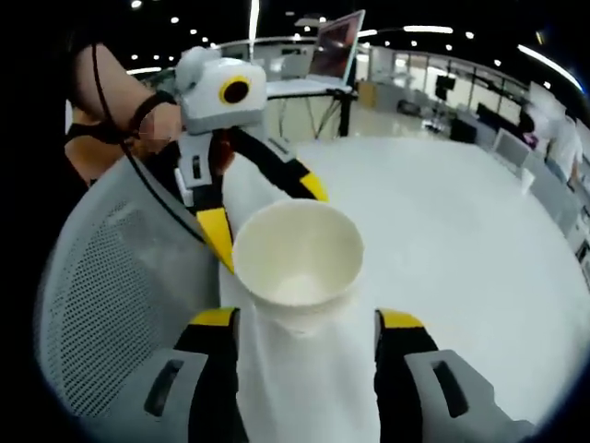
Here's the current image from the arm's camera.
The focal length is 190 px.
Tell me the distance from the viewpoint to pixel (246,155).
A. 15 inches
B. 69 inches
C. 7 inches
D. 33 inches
C
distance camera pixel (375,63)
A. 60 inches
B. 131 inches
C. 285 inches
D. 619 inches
B
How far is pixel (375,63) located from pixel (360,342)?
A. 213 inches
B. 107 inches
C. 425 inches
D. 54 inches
A
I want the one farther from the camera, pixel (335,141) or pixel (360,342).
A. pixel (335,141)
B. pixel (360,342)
A
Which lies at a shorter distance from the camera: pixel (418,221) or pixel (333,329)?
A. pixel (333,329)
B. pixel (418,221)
A
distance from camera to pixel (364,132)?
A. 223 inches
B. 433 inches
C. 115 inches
C
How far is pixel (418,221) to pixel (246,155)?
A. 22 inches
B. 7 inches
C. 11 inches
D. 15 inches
C
